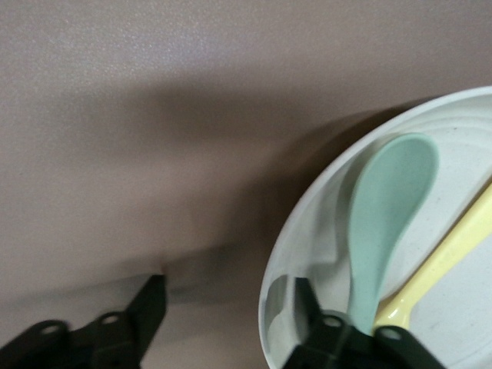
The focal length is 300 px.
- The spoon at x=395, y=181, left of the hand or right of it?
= right
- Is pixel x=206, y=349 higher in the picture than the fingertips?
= no
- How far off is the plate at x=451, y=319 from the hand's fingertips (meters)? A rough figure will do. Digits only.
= 0.15
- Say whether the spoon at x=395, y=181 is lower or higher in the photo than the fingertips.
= higher
